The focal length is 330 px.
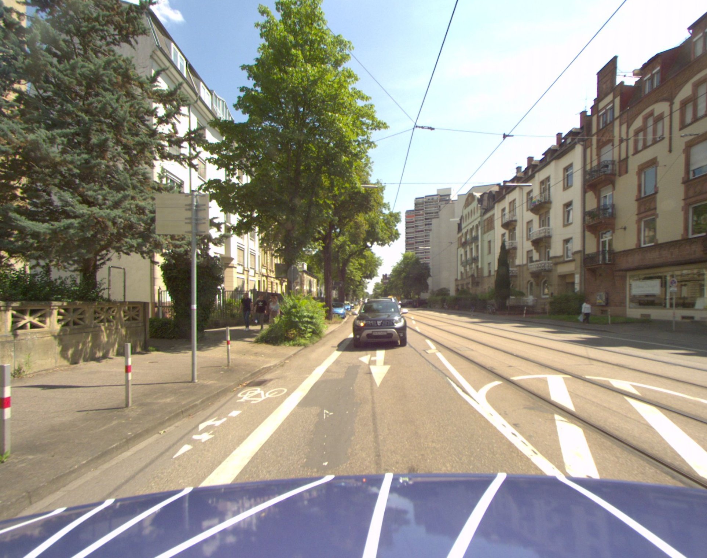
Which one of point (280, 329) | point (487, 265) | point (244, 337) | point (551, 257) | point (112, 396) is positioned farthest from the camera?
point (487, 265)

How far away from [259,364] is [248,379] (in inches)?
83.0

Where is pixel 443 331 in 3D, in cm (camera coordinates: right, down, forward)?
(475, 269, 1668)

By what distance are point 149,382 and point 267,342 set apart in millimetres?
5622

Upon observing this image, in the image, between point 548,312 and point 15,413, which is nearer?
point 15,413

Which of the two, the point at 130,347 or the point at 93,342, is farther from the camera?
the point at 130,347

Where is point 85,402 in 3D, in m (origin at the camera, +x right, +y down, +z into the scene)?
(-4.25, 2.01, 5.74)

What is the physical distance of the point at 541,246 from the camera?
113 ft

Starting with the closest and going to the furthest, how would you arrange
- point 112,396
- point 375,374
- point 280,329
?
point 112,396 → point 375,374 → point 280,329

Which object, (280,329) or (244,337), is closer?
(280,329)

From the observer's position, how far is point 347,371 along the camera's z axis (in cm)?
791

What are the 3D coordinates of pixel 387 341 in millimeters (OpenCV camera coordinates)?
(1167, 2011, 10547)

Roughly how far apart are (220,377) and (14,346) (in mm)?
3490

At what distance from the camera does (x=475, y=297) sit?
47190 mm

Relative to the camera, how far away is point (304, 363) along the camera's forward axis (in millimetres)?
9496

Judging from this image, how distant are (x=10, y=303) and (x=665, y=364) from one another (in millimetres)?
14491

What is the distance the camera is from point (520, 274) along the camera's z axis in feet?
129

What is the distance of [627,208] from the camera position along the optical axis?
2305 cm

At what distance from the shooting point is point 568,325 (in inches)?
780

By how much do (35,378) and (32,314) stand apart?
1245 millimetres

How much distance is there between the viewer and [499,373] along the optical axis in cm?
680

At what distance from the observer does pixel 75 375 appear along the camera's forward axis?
758 centimetres

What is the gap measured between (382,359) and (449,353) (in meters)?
2.07
